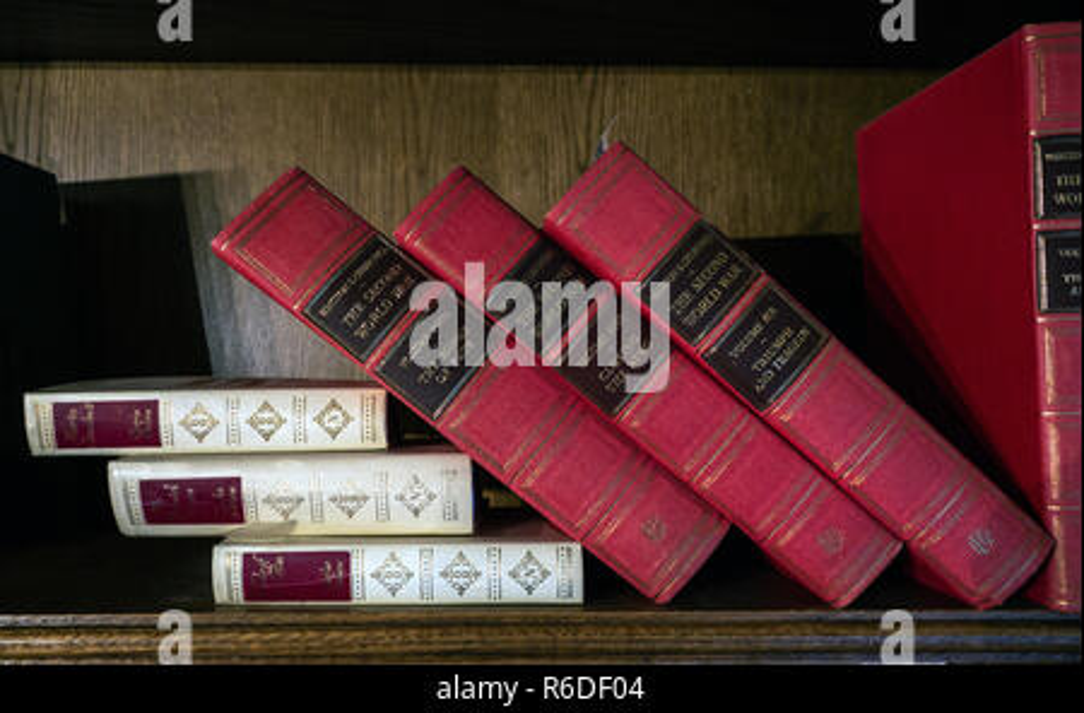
Taking depth into account, the book cover at (463, 391) and the spot at (1000, 311) are 0.218 m apart.
The distance from the spot at (687, 543) to the spot at (779, 405) is 0.067 m.
The book cover at (463, 391) has a depth from the camera of 0.312 m.
